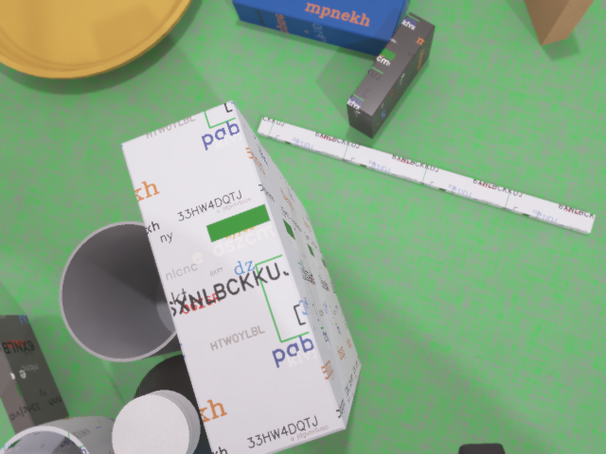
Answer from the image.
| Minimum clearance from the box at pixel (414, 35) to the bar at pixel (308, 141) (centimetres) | 0.7 |
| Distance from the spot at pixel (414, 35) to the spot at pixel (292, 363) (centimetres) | 23.0 |
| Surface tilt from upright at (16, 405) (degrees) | 90 |
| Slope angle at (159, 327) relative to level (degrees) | 87 |
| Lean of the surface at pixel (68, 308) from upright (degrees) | 1 |
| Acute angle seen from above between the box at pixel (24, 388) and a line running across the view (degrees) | 61 |
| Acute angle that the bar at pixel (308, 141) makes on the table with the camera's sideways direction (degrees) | 19 |
